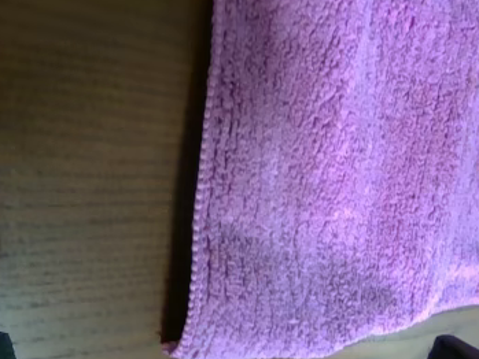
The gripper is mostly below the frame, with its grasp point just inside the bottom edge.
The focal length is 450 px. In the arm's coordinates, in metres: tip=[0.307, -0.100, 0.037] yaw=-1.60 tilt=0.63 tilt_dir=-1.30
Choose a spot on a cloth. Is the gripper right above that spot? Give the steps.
Cloth: at (409, 82)
Going straight down, the gripper lands at: (119, 273)
Gap right in the picture ≈ 0.122 m
Gap up in the picture ≈ 0.056 m
Picture right, in the arm's axes = (cos(yaw), sin(yaw)) = (cos(-1.60), sin(-1.60)) = (-0.029, -1.000)
Picture up, in the arm's axes = (-sin(yaw), cos(yaw)) = (1.000, -0.029)
Move = gap right × picture right + gap up × picture up = 0.122 × (-0.029, -1.000) + 0.056 × (1.000, -0.029) = (0.052, -0.124) m
Target = tip + move = (0.307, -0.100) + (0.052, -0.124) = (0.359, -0.224) m
Distance to move = √(0.052² + (-0.124)²) = 0.134 m
Lined up (within 0.02 m)? 0.134 ≥ 0.02, so no
